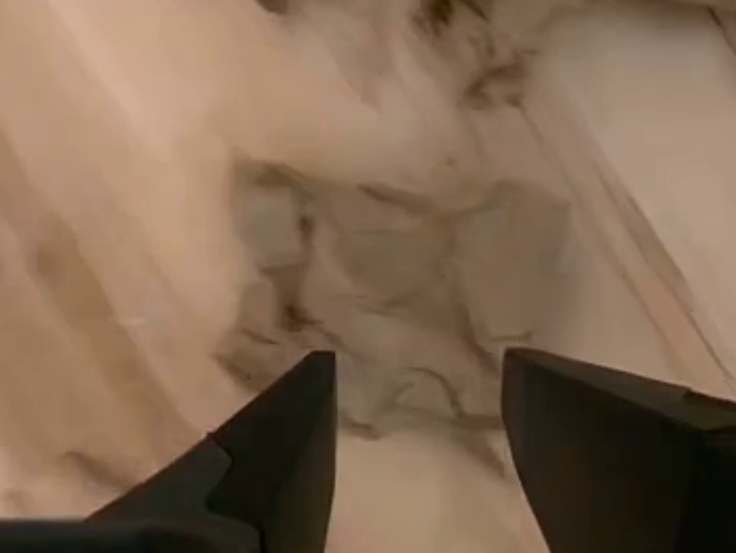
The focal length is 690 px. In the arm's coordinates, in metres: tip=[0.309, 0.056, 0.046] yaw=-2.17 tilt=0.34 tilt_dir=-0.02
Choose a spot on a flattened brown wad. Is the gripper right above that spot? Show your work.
Flattened brown wad: at (403, 285)
Where the gripper would land: (441, 320)
Gap right in the picture ≈ -0.009 m
Gap up in the picture ≈ 0.007 m
Picture right, in the arm's axes = (cos(yaw), sin(yaw)) = (cos(-2.17), sin(-2.17)) = (-0.564, -0.826)
Picture up, in the arm's axes = (-sin(yaw), cos(yaw)) = (0.826, -0.564)
Move = gap right × picture right + gap up × picture up = -0.009 × (-0.564, -0.826) + 0.007 × (0.826, -0.564) = (0.011, 0.003) m
Goal = tip + move = (0.309, 0.056) + (0.011, 0.003) = (0.320, 0.059) m
Distance to move = √(0.011² + 0.003²) = 0.011 m
Lined up (within 0.02 m)? 0.011 < 0.02, so yes
